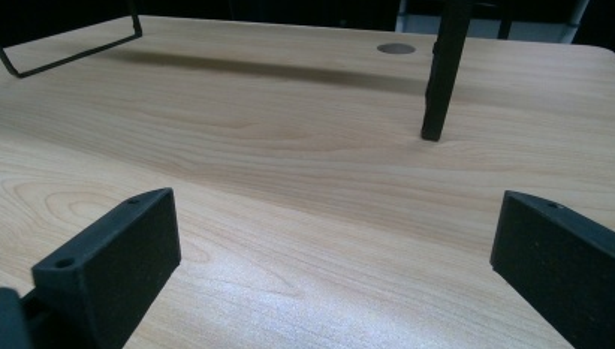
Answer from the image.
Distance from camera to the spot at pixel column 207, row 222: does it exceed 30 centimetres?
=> No.
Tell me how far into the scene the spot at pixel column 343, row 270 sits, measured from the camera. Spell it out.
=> Thirteen centimetres.
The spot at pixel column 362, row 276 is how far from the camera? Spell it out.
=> Thirteen centimetres.
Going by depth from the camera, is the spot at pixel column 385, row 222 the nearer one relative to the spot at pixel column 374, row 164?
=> Yes.
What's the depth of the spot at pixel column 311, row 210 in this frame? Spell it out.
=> Sixteen centimetres.
